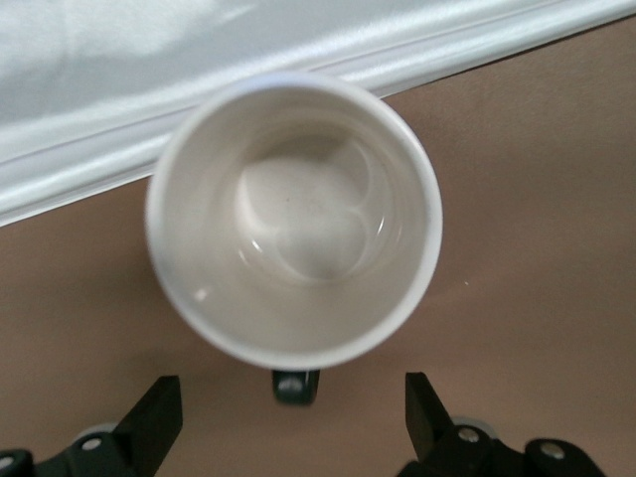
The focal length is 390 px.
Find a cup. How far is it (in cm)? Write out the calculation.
Position in the image: (294, 203)
Opposite edges: (191, 326), (399, 117)
Span in the image = sqrt((399 - 191)**2 + (326 - 117)**2) = 295 px
Real span ~ 13.9 cm
Depth = focal length * real span / span in the image = 390 * 13.9 / 295 = 18.4 cm
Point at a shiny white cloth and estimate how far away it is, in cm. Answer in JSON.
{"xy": [100, 77], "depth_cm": 19.1}
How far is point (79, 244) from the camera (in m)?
0.212
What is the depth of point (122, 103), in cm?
19.2
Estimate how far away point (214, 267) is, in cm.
18.3
